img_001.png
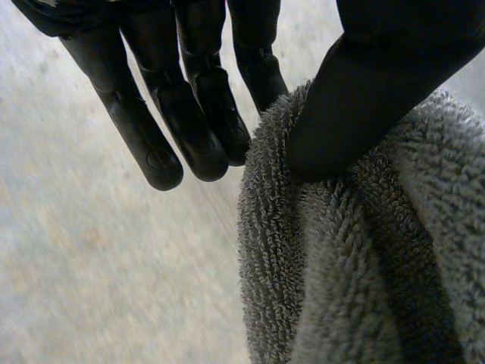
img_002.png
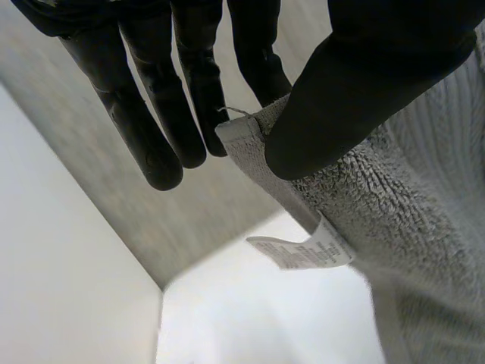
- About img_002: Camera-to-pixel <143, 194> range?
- 706mm
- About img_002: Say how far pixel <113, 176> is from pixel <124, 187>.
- 36mm
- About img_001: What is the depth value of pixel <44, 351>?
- 530mm
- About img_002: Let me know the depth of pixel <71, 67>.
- 601mm
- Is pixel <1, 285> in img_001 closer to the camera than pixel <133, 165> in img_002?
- Yes
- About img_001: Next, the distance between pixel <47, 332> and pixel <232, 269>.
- 359mm
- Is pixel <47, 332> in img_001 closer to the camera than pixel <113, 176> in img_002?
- Yes
